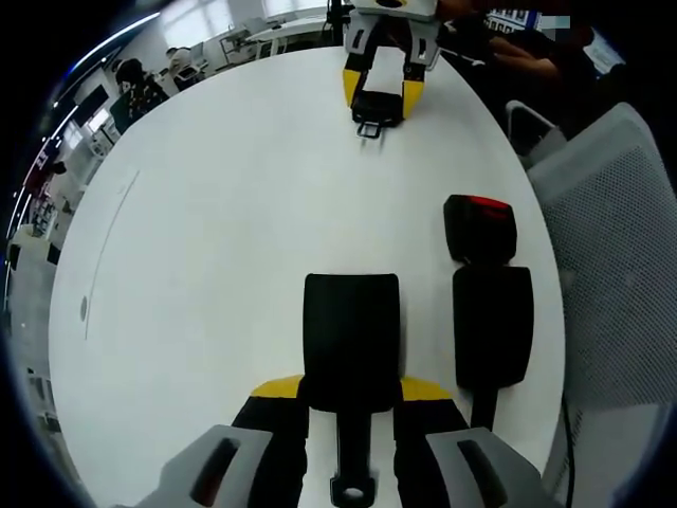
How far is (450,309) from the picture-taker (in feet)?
0.44

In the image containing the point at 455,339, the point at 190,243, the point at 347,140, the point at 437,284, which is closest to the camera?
the point at 455,339

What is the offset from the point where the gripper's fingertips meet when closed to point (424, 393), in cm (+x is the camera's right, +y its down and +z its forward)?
(2.9, -0.5, -3.4)

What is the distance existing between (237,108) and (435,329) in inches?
14.48

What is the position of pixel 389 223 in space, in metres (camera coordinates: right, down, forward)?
(0.030, -0.032, 0.157)

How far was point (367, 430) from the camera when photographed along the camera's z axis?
9.6 cm

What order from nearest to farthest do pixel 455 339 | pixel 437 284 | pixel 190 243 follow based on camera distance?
pixel 455 339 → pixel 437 284 → pixel 190 243

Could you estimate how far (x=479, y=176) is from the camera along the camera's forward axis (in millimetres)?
170

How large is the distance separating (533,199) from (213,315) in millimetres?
308

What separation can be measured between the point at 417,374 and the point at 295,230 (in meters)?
0.13

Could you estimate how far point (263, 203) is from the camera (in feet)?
0.56

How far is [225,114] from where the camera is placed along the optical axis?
0.771ft

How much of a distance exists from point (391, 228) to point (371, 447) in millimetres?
151

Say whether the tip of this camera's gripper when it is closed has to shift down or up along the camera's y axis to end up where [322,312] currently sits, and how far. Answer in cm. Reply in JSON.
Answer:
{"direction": "up", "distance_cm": 3.8}

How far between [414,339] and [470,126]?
24.6 cm

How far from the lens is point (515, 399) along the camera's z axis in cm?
10.9

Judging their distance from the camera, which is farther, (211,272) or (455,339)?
(211,272)

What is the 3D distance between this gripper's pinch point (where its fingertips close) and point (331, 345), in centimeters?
2.9

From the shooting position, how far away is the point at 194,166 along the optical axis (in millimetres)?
200

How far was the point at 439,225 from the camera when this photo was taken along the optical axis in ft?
0.51

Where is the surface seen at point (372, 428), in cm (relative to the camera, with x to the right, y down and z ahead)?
(1.5, 9.9, 11.4)

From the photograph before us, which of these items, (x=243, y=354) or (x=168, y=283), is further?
(x=168, y=283)

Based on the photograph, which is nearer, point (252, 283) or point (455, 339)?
point (455, 339)

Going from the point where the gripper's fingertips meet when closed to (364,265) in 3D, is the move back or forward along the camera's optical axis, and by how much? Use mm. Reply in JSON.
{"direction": "forward", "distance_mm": 33}

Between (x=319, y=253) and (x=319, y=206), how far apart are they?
3.9cm

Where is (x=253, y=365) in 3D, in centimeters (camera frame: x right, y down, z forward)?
(-6.3, 6.5, 13.0)

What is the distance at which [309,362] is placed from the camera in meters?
0.10
